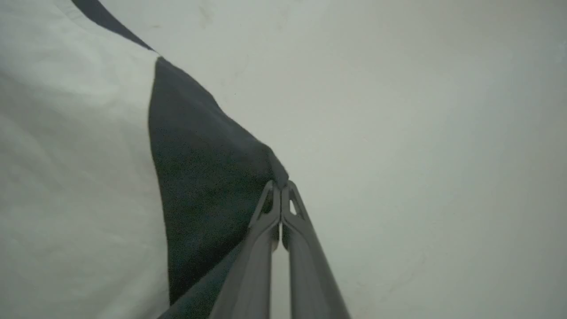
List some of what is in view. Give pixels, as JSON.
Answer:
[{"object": "garment", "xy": [200, 177]}]

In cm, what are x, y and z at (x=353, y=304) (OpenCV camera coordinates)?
(6.9, 13.8, 20.6)

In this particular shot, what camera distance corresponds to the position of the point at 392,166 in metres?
0.23

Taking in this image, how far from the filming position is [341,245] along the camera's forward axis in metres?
0.20

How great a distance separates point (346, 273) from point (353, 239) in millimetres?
31

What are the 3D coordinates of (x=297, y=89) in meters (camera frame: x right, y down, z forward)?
(0.022, -0.097, 0.303)

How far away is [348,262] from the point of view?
20.4 cm

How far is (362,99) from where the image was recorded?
26.1 centimetres

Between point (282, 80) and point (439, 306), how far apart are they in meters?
0.32

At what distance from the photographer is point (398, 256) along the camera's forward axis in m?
0.22

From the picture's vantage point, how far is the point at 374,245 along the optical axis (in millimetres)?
216

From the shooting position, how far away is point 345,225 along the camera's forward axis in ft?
0.70

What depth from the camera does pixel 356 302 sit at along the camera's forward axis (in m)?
0.21

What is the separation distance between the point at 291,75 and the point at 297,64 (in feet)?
0.05

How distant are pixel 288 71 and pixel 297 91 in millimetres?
32
